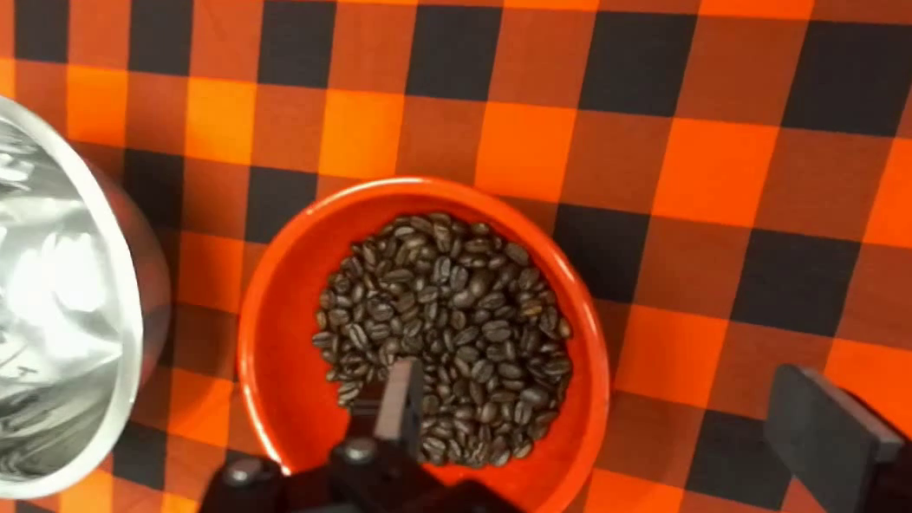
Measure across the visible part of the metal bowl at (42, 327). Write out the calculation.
Actual size ≈ 18.3 cm
Opposite edges: (43, 121), (43, 495)
Apparent size = 495 - 121 = 374 px
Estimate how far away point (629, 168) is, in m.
0.282
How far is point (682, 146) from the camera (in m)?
0.274
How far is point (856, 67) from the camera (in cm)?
25.0
